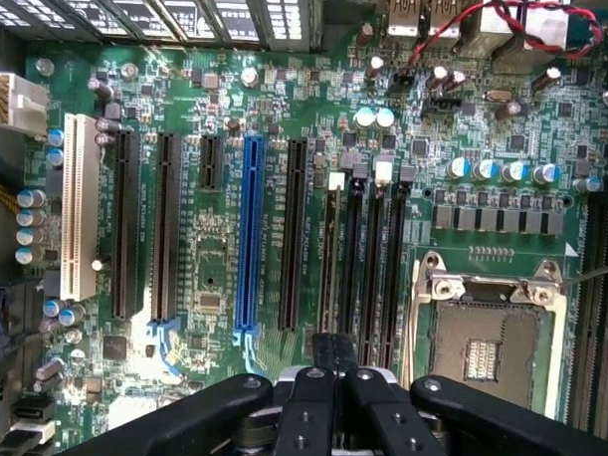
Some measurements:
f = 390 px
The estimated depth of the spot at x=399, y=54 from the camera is 184 millimeters.
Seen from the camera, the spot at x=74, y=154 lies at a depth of 175 millimeters.
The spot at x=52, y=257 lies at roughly 189 millimeters from the camera.
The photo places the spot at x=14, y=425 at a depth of 188 millimeters.
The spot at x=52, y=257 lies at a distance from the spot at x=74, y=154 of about 53 millimeters.
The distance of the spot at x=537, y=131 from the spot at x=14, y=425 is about 291 millimeters.
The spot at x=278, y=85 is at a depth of 186 millimeters.
